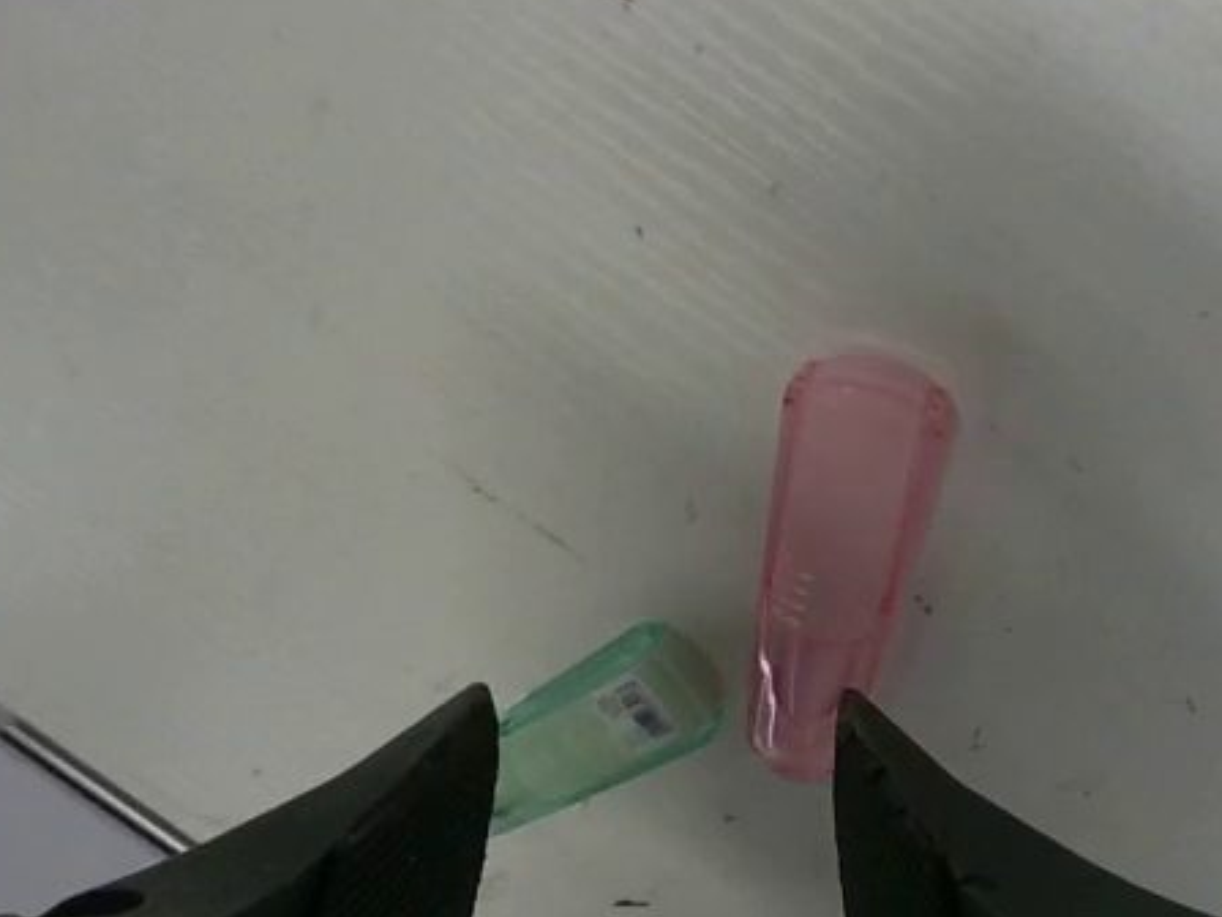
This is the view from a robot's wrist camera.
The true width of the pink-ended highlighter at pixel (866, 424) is 0.024m.
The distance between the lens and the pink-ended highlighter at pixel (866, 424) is 0.171m.
